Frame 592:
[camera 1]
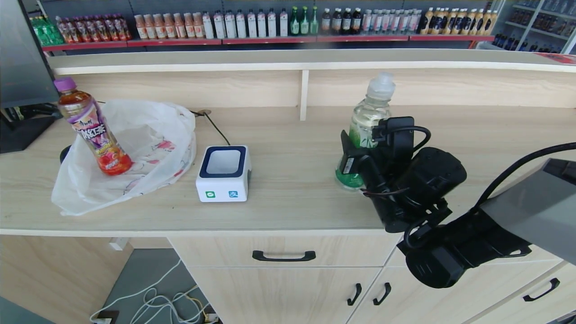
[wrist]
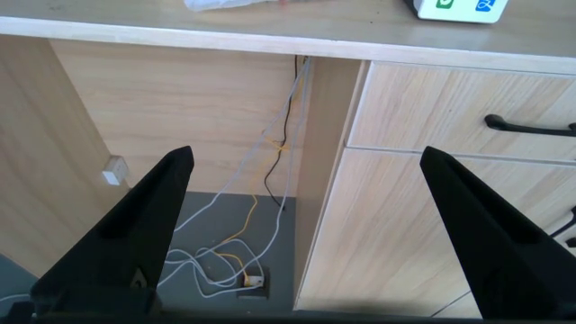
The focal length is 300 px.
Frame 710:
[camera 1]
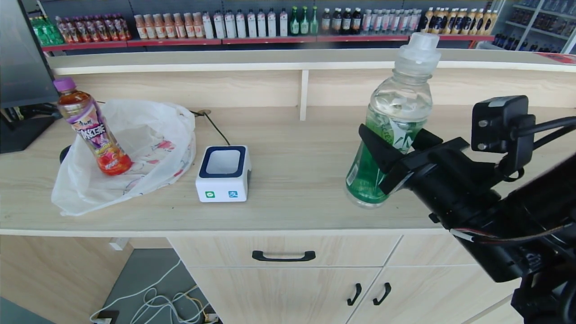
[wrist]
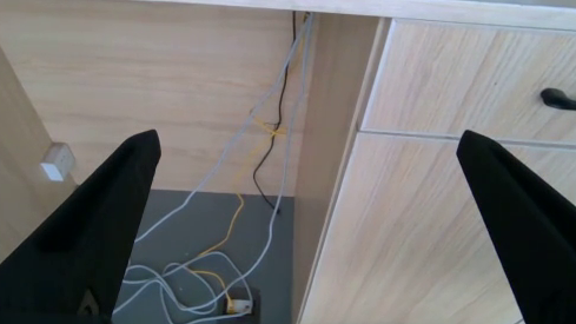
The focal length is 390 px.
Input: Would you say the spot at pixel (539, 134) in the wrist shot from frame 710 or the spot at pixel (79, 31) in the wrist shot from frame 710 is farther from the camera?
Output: Farther: the spot at pixel (79, 31) in the wrist shot from frame 710
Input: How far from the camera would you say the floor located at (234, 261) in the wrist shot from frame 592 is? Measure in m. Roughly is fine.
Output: 1.20 m from the camera.
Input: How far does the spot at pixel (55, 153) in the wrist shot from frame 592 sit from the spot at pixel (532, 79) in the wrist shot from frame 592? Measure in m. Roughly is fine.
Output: I'd say 1.17 m.
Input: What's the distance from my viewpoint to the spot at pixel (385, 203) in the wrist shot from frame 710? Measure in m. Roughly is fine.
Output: I'd say 0.48 m.
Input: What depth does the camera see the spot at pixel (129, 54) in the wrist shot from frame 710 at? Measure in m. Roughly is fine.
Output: Close to 0.98 m.
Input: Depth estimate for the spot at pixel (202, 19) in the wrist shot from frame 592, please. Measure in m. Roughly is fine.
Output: Estimated at 0.29 m.
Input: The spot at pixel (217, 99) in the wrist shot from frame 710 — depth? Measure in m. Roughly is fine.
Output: It's 1.08 m away.
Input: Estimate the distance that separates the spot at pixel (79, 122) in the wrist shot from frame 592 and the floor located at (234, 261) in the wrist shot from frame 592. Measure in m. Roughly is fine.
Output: Just about 0.75 m.
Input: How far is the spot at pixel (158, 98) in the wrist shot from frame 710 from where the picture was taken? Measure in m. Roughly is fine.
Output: It's about 1.09 m away.
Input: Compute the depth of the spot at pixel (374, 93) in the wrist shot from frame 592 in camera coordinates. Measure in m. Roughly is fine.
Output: 0.32 m from the camera.
